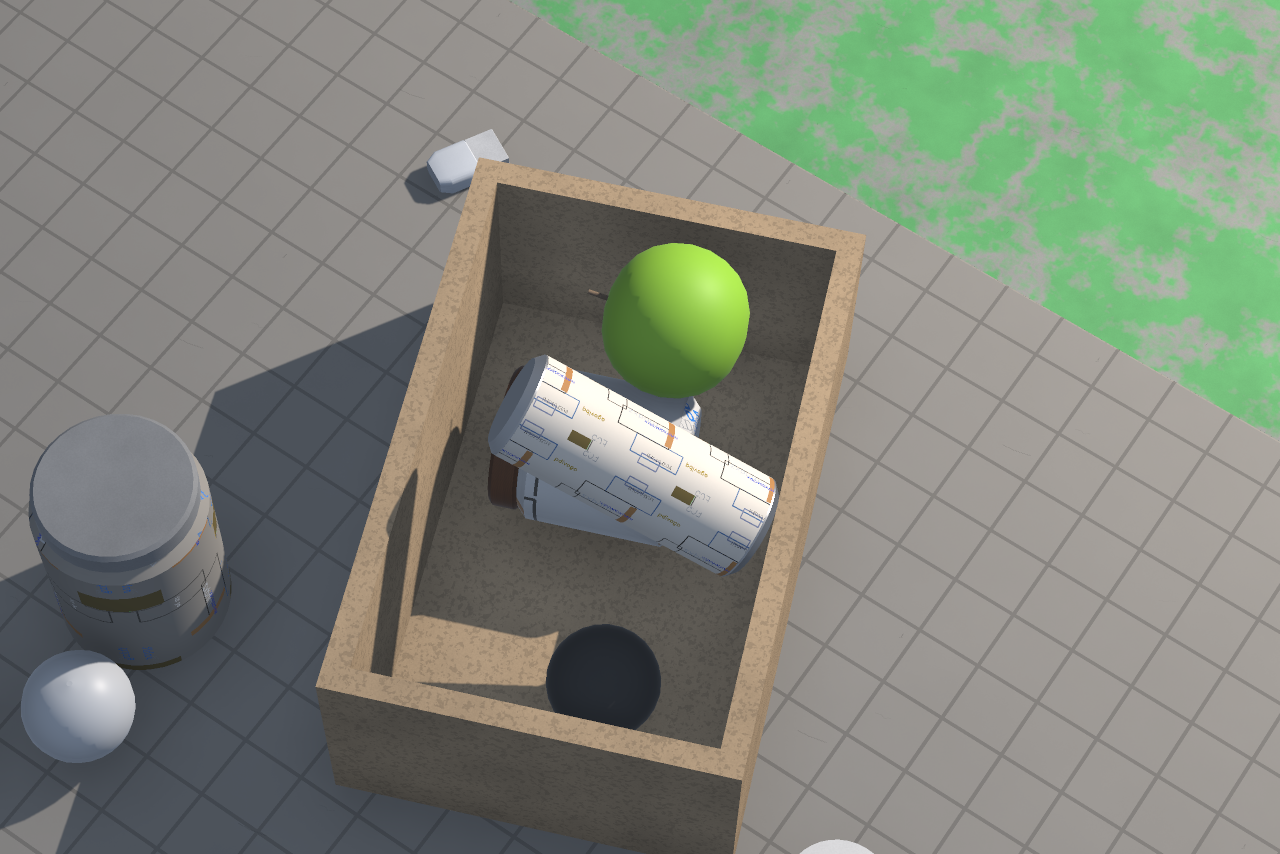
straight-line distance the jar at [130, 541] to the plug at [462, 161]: 0.34 meters
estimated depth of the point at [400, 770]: 1.40 meters
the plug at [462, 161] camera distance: 1.60 meters
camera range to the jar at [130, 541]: 1.36 meters
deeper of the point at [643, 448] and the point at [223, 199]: The point at [223, 199]
